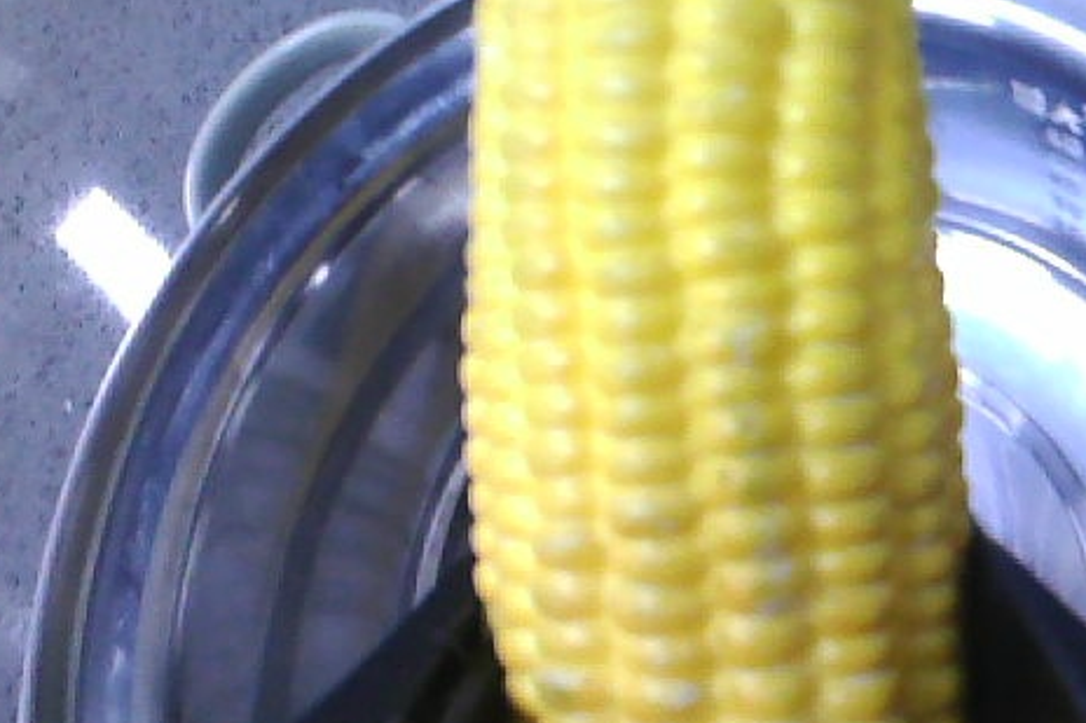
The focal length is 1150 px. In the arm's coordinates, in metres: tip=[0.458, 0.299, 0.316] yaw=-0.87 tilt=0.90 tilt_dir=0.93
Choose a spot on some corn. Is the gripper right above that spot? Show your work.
Corn: pixel (712, 410)
Where the gripper would land: (738, 635)
Gap right in the picture ≈ 0.009 m (measured parallel to the ground, though from here the point appears left of the landing spot)
Gap up in the picture ≈ 0.007 m
Picture right, in the arm's axes = (cos(yaw), sin(yaw)) = (cos(-0.87), sin(-0.87)) = (0.645, -0.764)
Picture up, in the arm's axes = (-sin(yaw), cos(yaw)) = (0.764, 0.645)
Move = gap right × picture right + gap up × picture up = 0.009 × (0.645, -0.764) + 0.007 × (0.764, 0.645) = (0.011, -0.002) m
Target = tip + move = (0.458, 0.299) + (0.011, -0.002) = (0.469, 0.297) m
Length of the move = √(0.011² + (-0.002)²) = 0.011 m
Lined up (within 0.02 m)? 0.011 < 0.02, so yes
